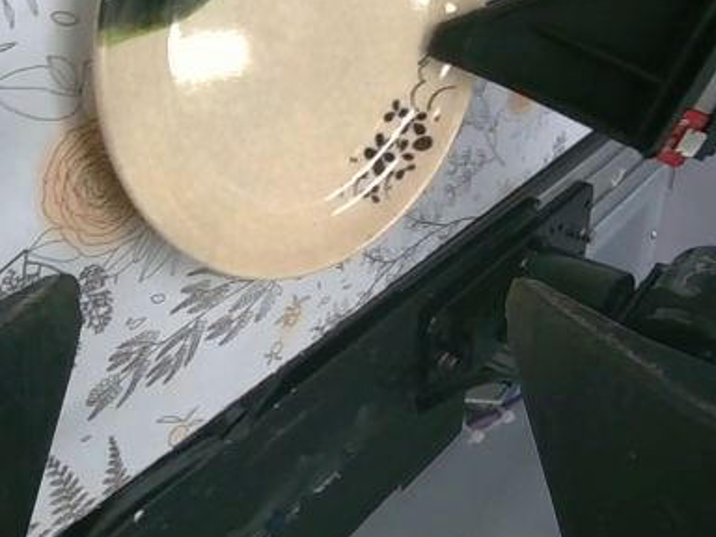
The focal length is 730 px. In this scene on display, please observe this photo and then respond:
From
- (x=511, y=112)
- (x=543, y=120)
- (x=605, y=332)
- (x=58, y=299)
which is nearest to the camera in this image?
(x=605, y=332)

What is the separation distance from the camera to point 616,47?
0.840 feet

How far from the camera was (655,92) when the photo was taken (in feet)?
0.836

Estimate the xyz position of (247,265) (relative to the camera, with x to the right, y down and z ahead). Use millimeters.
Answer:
(-35, -1, 228)

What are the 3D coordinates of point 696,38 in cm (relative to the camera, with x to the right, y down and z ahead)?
(11.0, -7.5, 24.1)

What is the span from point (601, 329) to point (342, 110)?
15.4 centimetres

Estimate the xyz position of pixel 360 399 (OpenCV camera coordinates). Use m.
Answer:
(0.001, 0.063, 0.363)

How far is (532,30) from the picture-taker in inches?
10.16

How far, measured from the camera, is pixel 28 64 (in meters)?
0.172

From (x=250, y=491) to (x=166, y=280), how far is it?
0.122 metres

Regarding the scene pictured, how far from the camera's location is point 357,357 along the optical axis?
1.143 feet

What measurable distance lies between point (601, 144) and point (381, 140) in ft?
0.984

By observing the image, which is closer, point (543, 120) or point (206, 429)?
point (206, 429)

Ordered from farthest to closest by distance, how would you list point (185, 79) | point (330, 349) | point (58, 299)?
point (330, 349) → point (185, 79) → point (58, 299)

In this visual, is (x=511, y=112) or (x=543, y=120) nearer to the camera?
(x=511, y=112)

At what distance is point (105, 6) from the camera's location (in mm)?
170

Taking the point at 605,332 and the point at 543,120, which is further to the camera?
the point at 543,120

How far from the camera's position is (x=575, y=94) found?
26.5cm

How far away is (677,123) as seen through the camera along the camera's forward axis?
247mm

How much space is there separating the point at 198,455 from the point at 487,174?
0.209 meters

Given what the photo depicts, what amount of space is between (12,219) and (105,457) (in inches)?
3.67

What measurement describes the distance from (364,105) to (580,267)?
0.720ft

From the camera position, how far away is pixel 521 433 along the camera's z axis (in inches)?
22.73
